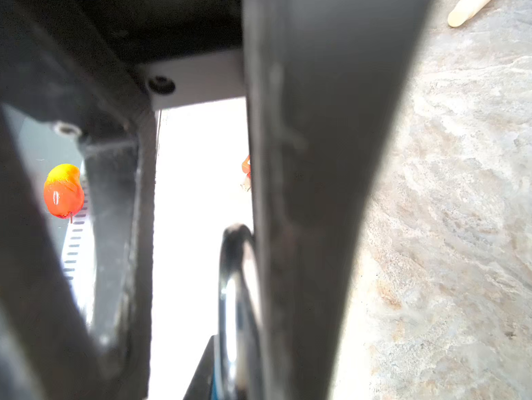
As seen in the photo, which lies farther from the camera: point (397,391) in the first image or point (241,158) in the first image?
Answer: Point (241,158) in the first image.
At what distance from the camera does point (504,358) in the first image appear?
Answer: 10.7 in.
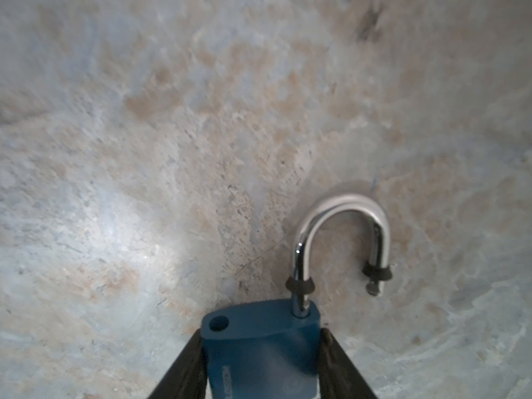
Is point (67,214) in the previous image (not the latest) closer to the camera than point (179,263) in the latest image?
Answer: No.
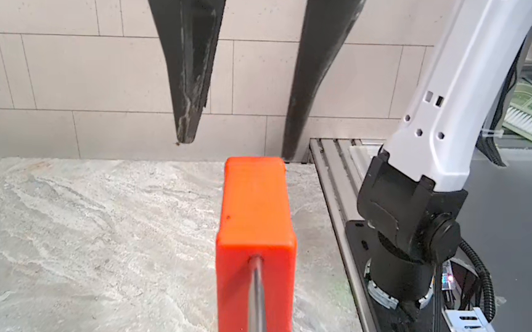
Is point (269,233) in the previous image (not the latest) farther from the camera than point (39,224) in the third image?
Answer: No.
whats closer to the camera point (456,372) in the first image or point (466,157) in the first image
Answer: Point (456,372) in the first image.
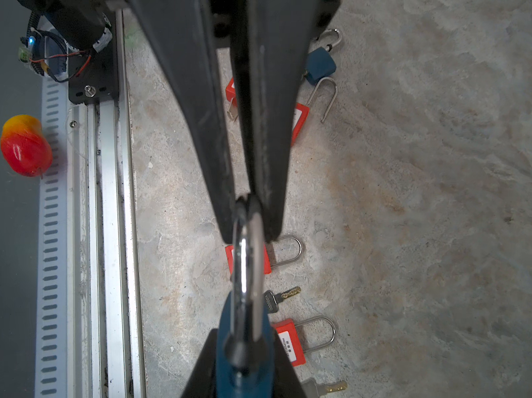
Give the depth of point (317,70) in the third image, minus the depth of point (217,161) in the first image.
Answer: -8.3 in.
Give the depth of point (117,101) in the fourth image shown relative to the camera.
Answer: 12.4 in.
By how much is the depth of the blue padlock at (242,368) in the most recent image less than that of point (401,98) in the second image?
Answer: 0.8 in.
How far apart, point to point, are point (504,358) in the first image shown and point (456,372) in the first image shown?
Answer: 2.0 in.
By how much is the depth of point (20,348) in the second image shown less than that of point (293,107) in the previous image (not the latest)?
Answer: 3.2 in.
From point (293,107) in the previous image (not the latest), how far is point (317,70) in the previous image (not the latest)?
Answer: 0.7 in.
